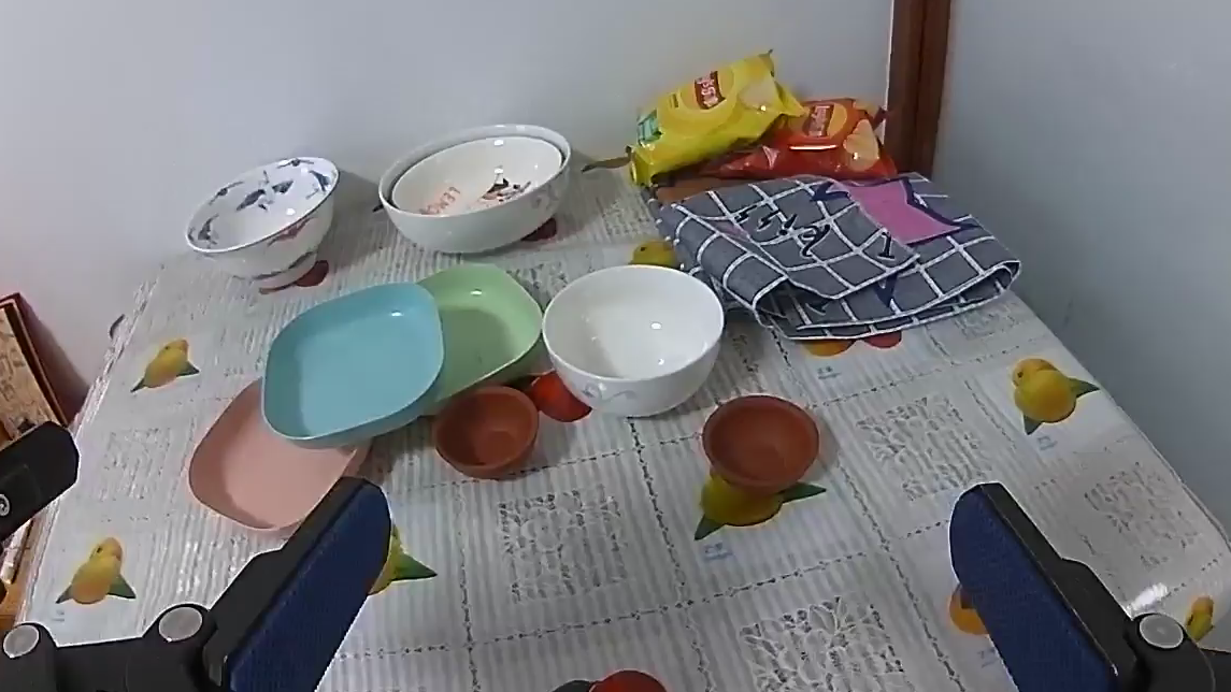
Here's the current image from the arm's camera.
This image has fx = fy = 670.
how far apart the green plate at 487,313 and the pink plate at 255,477
A) 84.1 centimeters
B) 44.9 centimeters
C) 23.9 centimeters
C
Which is closer: the pink plate at 255,477, the green plate at 487,313?
A) the pink plate
B) the green plate
A
Report the longest visible dimension of the yellow snack bag at 726,109.
A) 16.6 centimeters
B) 26.5 centimeters
A
